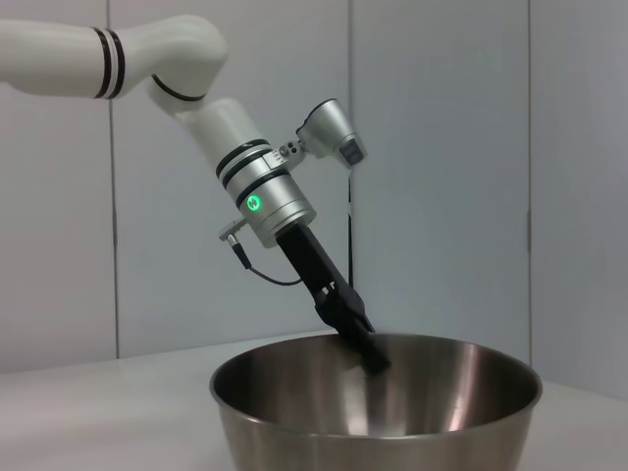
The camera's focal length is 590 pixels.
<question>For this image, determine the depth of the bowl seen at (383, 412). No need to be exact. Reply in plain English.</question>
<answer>20 in, roughly.</answer>
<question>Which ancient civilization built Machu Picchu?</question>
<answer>The Inca</answer>
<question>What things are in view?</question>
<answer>A white robot arm with a black gripper and a mounted camera, a metal bowl, a white surface and pale wall panels.</answer>
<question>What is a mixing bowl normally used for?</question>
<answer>It is normally used for combining ingredients when cooking or baking.</answer>
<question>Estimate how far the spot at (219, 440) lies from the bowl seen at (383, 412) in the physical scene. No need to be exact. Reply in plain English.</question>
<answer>Approximately 6 in.</answer>
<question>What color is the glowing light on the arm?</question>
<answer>Bright green</answer>
